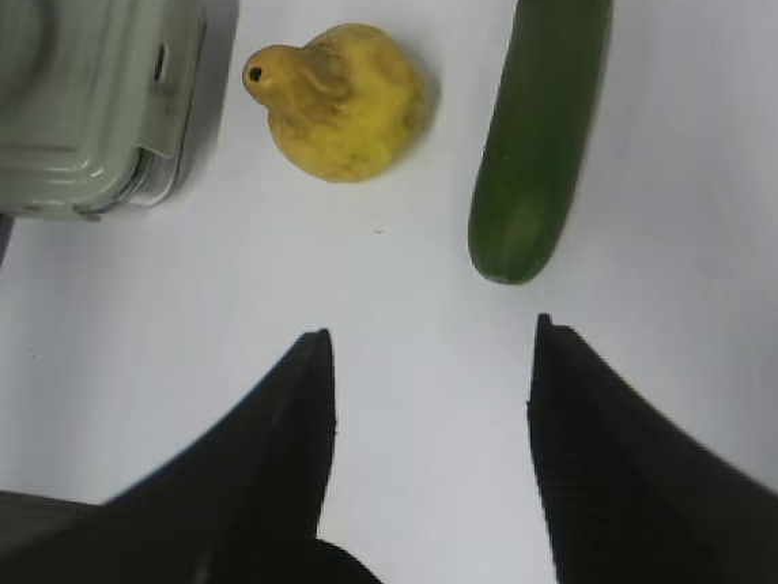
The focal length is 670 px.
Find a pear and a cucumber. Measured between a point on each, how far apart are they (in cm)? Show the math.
Pear: at (347, 100), depth ≈ 28.1 cm
Cucumber: at (540, 100), depth ≈ 28.6 cm
Gap in the image plane ≈ 8.2 cm
Depth gap = 28.6 - 28.1 = 0.5 cm
Straight-line distance = √(gap in the image plane² + depth gap²) = √(8.2² + 0.5²) = 8.2 cm
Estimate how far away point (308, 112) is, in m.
0.275
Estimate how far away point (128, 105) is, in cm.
30.8
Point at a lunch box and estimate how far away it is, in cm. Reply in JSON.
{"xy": [89, 74], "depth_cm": 31.5}
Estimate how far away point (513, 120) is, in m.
0.288
